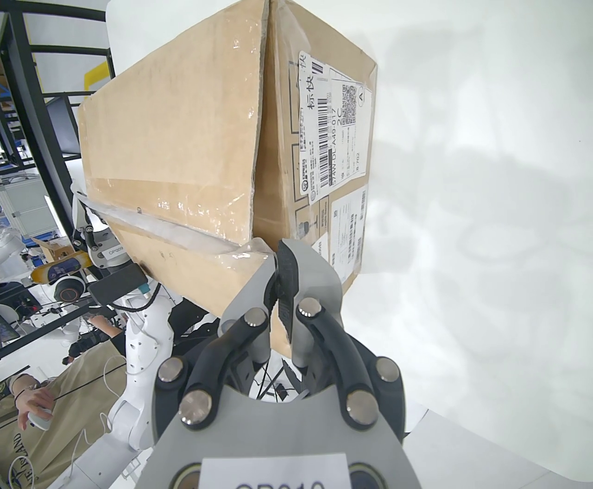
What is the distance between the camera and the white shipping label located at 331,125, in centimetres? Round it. 15 cm
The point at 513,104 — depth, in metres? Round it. 0.15 m
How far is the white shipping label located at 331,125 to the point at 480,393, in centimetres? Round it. 37 cm
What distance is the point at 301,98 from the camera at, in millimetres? 119 mm
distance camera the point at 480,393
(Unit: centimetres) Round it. 27 cm
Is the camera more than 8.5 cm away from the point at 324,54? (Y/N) Y
